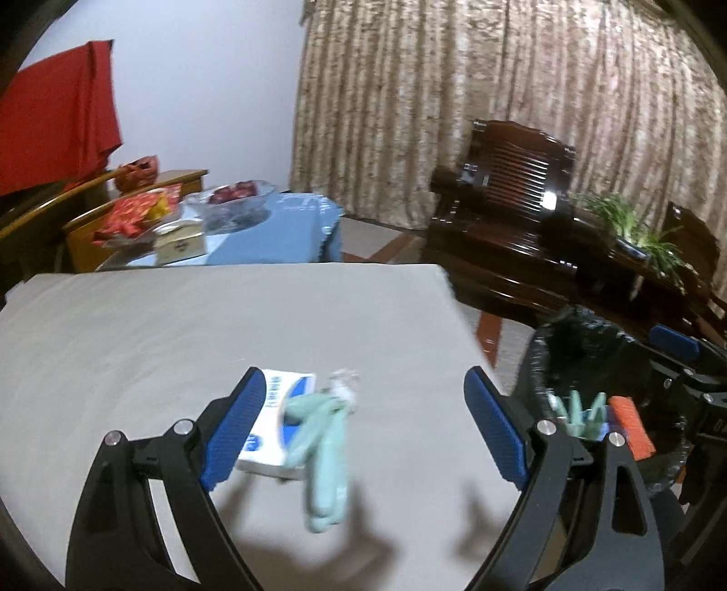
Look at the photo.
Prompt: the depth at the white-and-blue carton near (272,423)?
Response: 21.4 cm

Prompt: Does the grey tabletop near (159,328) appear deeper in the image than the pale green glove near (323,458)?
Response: yes

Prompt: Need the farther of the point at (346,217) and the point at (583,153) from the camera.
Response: the point at (346,217)

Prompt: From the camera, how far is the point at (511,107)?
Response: 134.6 cm

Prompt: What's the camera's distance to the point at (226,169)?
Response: 173.4 cm

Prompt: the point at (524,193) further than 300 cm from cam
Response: no

